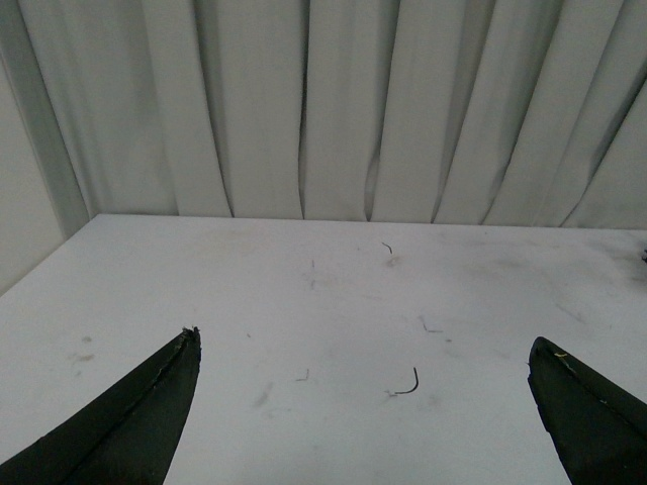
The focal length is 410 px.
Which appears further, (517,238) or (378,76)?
(517,238)

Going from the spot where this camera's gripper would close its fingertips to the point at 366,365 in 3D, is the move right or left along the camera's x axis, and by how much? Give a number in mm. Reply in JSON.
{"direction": "right", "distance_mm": 37}

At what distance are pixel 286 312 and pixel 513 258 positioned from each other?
36.6cm

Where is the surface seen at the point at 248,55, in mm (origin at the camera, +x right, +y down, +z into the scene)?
(-101, -258, 537)

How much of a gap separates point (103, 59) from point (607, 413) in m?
0.663

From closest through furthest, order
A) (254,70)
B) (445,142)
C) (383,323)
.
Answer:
(383,323) → (254,70) → (445,142)

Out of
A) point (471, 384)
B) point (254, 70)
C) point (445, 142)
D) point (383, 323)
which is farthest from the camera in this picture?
point (445, 142)

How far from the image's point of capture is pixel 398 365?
1.430ft

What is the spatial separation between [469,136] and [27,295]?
648 mm

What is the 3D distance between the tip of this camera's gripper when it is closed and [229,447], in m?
0.306

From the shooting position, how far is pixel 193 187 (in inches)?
26.21

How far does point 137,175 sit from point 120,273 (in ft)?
0.606

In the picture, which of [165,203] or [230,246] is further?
[165,203]

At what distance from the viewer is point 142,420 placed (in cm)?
7.4

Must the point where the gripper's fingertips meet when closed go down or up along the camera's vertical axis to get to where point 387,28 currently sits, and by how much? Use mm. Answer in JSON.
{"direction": "up", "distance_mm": 306}

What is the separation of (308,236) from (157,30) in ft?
1.171

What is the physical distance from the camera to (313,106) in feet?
1.876

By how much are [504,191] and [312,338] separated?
0.407 m

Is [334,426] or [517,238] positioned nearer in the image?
[334,426]

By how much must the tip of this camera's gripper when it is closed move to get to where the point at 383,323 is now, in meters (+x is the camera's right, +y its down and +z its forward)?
(0.064, 0.071, 0.391)

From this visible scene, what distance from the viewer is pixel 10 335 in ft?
1.507

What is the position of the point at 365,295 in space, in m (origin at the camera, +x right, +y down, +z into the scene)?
(0.055, 0.063, 0.538)

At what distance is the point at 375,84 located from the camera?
0.554 m

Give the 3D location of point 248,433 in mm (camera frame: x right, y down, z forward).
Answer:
(-68, 168, 362)

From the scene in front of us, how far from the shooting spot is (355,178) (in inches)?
25.51

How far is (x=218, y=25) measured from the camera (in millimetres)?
518

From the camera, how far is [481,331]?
48.2 centimetres
